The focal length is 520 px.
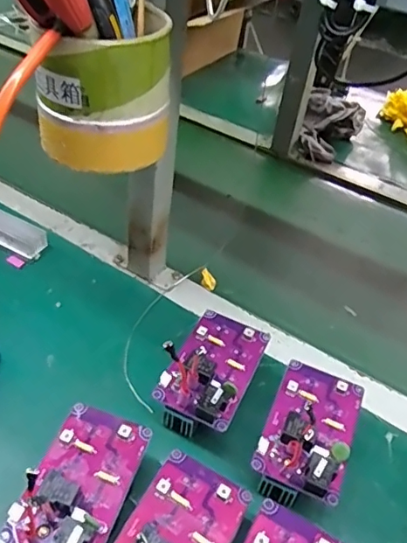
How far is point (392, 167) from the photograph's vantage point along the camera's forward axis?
1.05m

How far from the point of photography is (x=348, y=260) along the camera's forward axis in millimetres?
758

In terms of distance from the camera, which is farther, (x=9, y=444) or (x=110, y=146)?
(x=9, y=444)

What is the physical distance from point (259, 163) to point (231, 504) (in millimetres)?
699

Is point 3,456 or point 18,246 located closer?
point 3,456

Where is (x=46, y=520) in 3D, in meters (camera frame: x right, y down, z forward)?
(-0.132, 0.210, 0.437)

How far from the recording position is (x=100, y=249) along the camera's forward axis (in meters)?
0.75

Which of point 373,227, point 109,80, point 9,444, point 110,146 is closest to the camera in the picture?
point 109,80

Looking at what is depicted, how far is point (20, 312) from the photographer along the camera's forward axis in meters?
0.66

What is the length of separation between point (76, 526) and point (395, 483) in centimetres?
33.4

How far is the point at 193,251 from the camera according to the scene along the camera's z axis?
2.413 feet

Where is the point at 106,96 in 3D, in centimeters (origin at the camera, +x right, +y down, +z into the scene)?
(-8.3, -15.0, 43.9)

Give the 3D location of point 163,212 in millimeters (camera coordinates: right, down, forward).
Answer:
(-51, -75, 662)

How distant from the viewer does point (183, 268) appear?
0.74 metres

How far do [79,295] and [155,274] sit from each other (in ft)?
0.37

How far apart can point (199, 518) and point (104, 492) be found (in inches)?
3.42

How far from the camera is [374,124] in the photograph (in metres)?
1.16

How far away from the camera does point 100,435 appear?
1.627 ft

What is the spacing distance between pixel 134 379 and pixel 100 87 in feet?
1.08

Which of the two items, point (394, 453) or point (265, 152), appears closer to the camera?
point (394, 453)

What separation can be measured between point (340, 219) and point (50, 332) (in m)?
0.53

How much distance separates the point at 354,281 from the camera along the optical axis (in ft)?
2.46

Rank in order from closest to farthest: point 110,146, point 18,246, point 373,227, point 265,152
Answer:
point 110,146 → point 18,246 → point 373,227 → point 265,152
